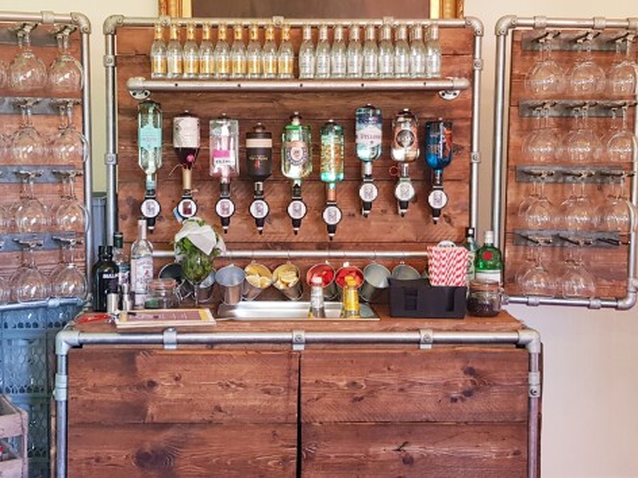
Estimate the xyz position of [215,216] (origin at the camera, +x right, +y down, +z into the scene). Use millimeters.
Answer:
(-383, -83, 3108)

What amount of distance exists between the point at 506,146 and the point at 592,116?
0.32 m

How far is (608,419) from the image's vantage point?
11.8ft

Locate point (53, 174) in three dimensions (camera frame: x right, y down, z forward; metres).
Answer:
(-0.94, -0.23, 2.95)

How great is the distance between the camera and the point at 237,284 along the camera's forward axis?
3.05 meters

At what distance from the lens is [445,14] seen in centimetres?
326

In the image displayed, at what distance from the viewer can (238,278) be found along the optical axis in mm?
3052

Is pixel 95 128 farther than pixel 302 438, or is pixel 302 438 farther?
pixel 95 128

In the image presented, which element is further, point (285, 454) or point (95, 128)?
point (95, 128)

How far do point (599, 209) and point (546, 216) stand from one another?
7.3 inches

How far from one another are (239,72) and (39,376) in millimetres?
1296

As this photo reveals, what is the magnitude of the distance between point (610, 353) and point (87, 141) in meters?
2.28

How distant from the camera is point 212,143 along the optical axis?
2.98 meters

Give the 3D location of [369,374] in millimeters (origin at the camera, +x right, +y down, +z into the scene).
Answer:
(157, 421, 2622)

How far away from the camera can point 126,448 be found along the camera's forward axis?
2.59m

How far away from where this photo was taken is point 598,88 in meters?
2.96

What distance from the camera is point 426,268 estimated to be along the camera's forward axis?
3.13 metres

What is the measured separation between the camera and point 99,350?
260cm

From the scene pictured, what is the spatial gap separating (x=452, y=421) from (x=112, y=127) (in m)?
1.54

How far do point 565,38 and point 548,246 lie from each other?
74 cm
